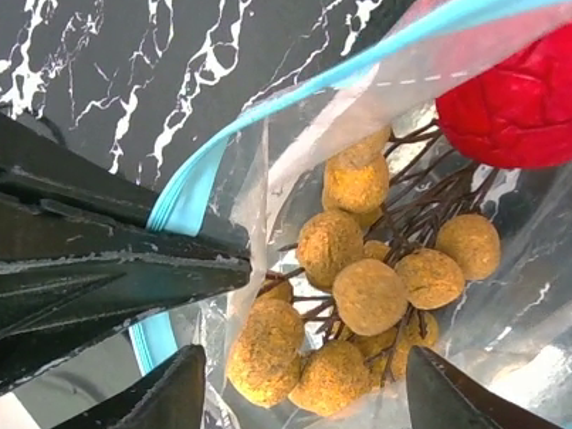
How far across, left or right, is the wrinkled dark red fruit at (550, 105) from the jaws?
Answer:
Approximately 6.8 centimetres right.
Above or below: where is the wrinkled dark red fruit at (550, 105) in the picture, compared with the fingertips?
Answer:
In the picture, the wrinkled dark red fruit at (550, 105) is above the fingertips.
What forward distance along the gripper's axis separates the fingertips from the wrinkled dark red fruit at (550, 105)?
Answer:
Approx. 5.5 centimetres.
